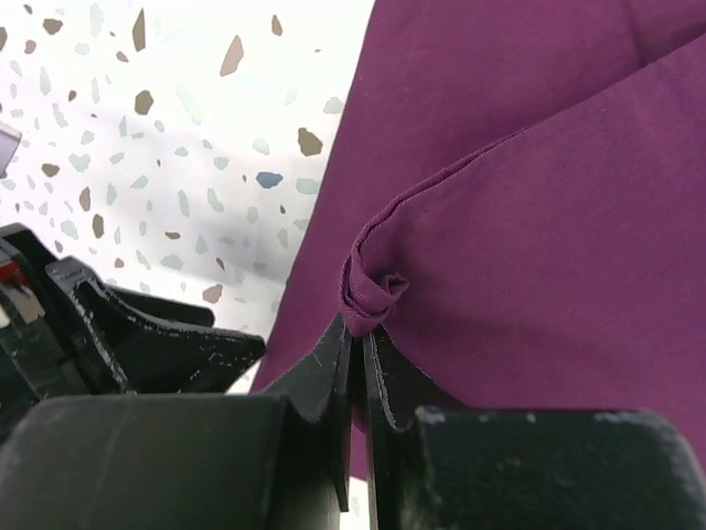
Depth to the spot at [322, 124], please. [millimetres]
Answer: Roughly 265 millimetres from the viewpoint.
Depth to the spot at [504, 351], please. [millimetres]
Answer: Roughly 213 millimetres from the viewpoint.
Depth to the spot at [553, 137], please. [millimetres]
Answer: Roughly 198 millimetres from the viewpoint.
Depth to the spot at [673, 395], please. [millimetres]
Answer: Roughly 206 millimetres from the viewpoint.
